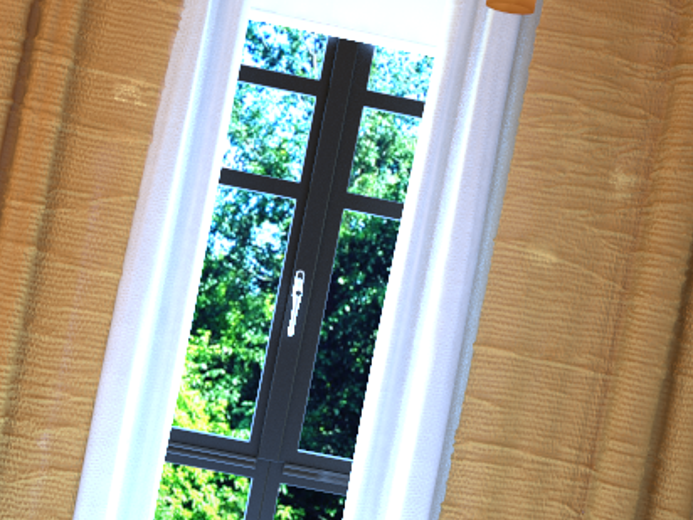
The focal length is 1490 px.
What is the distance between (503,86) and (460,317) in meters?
0.61

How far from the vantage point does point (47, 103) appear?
371cm

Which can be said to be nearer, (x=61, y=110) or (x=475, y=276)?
(x=61, y=110)

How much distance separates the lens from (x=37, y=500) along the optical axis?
12.4 feet

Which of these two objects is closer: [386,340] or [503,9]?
[503,9]

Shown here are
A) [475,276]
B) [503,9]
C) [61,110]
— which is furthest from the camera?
[475,276]

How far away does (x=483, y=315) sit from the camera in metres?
3.93

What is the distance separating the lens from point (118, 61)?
12.4 feet

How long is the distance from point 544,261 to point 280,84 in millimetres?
923

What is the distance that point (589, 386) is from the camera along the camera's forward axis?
156 inches

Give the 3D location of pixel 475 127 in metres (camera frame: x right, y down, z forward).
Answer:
(0.33, -0.35, 3.90)

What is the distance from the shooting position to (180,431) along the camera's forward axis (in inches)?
166

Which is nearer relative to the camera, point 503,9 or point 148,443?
point 503,9

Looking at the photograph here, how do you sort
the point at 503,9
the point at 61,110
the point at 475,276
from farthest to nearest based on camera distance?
the point at 475,276
the point at 61,110
the point at 503,9

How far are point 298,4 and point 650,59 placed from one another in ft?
3.25

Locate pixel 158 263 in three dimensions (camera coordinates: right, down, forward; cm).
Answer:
(-48, 1, 381)

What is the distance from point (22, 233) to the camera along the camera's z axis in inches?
146

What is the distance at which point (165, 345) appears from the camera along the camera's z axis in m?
3.87

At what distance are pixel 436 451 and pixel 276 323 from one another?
2.11 ft

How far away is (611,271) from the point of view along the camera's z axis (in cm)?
396

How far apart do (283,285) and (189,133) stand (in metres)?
0.59

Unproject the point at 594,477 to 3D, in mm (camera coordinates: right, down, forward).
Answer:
(643, 564, 3939)

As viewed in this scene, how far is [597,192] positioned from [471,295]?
43 cm
